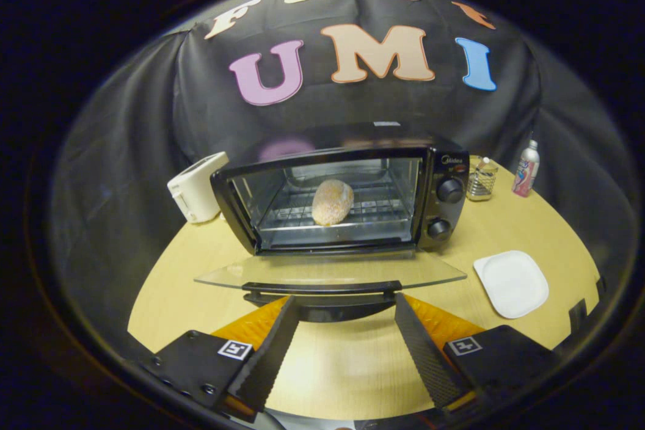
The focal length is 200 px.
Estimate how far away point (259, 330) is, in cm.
8.7
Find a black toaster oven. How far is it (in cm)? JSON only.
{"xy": [436, 178], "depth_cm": 22.8}
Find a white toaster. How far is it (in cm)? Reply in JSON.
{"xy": [196, 187], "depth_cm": 41.3}
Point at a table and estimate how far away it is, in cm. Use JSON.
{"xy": [344, 367], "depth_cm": 19.4}
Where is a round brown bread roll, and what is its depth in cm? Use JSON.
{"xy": [332, 202], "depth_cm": 30.0}
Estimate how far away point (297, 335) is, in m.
0.24
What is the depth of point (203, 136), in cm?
62.8
